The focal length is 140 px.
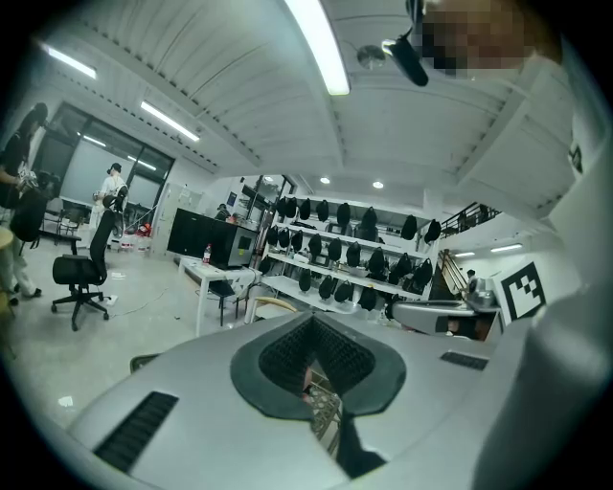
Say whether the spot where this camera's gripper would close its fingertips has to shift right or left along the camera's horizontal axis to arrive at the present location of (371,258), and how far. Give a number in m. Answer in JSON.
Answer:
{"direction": "right", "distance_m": 0.620}

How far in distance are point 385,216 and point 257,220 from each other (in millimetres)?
5567

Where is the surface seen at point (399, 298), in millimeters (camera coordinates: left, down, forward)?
(-901, 546, 1242)

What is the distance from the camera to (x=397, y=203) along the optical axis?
6165 mm

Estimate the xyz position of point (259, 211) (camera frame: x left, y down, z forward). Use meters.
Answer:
(2.206, -1.389, 6.175)

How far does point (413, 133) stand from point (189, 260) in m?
2.958

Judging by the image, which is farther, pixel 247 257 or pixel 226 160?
pixel 226 160

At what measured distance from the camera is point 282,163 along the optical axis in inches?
109.93

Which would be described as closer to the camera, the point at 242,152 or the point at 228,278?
the point at 228,278

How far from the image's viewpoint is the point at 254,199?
18.829ft

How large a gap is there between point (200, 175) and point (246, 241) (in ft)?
11.825

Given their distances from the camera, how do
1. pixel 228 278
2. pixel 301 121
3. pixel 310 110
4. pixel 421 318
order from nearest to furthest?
pixel 421 318, pixel 228 278, pixel 310 110, pixel 301 121

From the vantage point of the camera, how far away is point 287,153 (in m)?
2.568

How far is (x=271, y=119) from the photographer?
1710 millimetres

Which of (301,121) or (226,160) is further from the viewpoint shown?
(226,160)

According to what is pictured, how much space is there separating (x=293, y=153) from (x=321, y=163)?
1.916 ft

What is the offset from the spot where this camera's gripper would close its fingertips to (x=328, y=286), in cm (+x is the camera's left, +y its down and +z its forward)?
(-19.5, 40.4, 136.0)

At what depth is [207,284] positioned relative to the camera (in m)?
1.107

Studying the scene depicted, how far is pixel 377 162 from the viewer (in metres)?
2.091

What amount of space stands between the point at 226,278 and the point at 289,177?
7.187m

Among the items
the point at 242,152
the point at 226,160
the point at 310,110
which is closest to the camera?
the point at 310,110

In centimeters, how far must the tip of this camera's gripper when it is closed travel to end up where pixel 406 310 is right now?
12.1

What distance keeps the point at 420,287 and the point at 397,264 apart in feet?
1.128

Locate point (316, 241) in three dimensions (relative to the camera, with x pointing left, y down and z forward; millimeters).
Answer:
(-87, -16, 1590)

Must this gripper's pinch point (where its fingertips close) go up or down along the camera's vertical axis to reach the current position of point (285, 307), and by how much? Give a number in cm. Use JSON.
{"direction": "down", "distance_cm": 50.8}

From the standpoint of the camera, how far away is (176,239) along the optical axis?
1.195 metres

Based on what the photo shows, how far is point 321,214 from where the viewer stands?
5.429 ft
